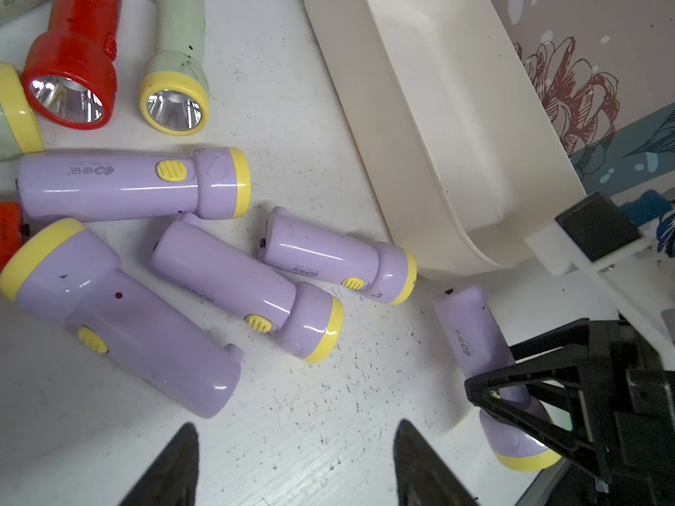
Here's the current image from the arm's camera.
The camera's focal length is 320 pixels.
How far is point column 16, row 139 away from point column 529, row 64? Use millimetres.
761 millimetres
What depth does the camera see point column 229, row 425 at? Use millimetres.
194 millimetres
Guess how far point column 16, row 139 is from the lens. Use millimetres.
144 millimetres
At what distance from the camera does point column 13, row 38 appear? Use millimetres.
181 millimetres
quick q: point column 326, row 310 under 420 millimetres from the cam?
Yes
Looking at this photo, would you say point column 529, row 64 is nearer to the camera than point column 176, row 283?
No
